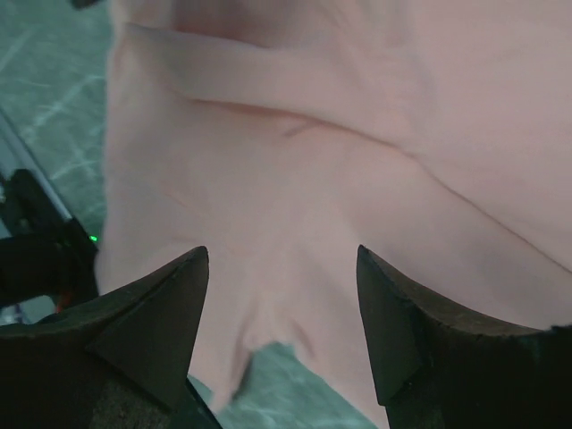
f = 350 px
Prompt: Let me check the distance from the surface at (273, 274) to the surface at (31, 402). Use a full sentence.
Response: The estimated distance from the surface at (31, 402) to the surface at (273, 274) is 21.2 cm.

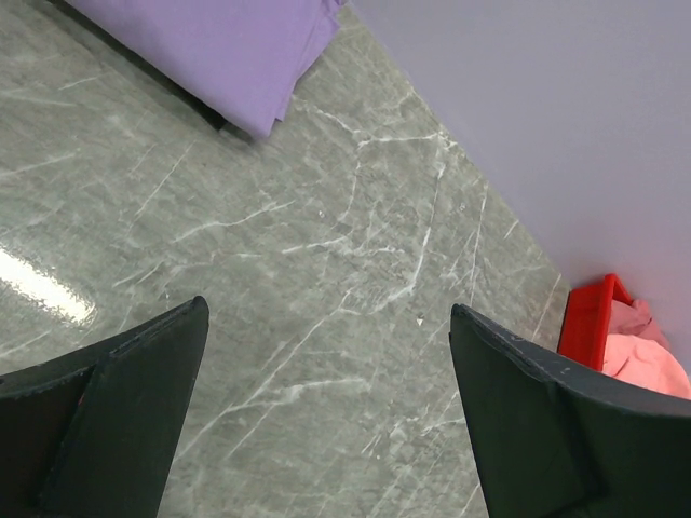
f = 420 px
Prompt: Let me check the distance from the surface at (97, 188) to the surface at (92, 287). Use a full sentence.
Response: The estimated distance from the surface at (92, 287) to the surface at (97, 188) is 7.6 cm.

